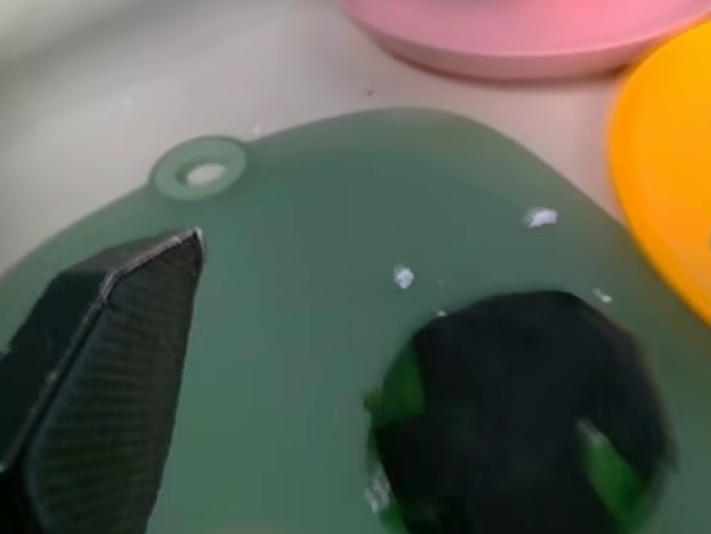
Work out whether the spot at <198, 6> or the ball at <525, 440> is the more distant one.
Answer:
The spot at <198, 6>
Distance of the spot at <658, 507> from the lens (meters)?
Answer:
0.166 m
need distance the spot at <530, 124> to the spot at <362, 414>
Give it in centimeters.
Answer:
13.8 cm
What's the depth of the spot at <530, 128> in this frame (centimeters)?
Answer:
27.6 cm
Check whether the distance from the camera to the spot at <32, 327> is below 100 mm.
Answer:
Yes
